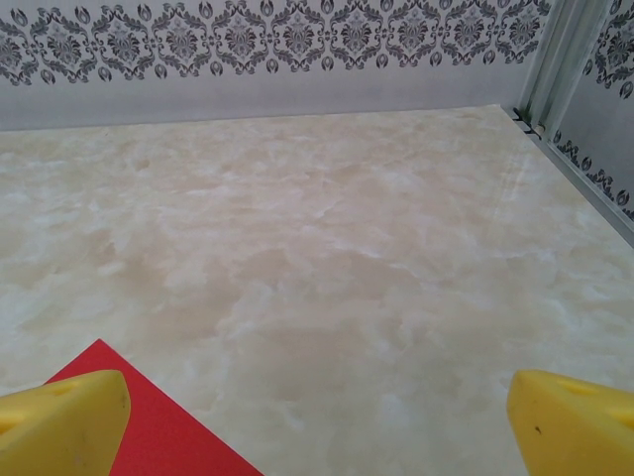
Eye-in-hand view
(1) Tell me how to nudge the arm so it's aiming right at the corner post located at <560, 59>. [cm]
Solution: right by 24.9 cm and up by 6.9 cm
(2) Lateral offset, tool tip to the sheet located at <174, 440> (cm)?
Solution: left by 6.5 cm
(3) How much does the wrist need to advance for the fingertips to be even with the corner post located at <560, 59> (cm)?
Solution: about 36.5 cm
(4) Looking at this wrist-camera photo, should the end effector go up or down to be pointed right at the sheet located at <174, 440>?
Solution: down
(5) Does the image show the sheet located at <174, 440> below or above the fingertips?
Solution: below
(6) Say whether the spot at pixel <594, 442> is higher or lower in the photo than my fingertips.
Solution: lower
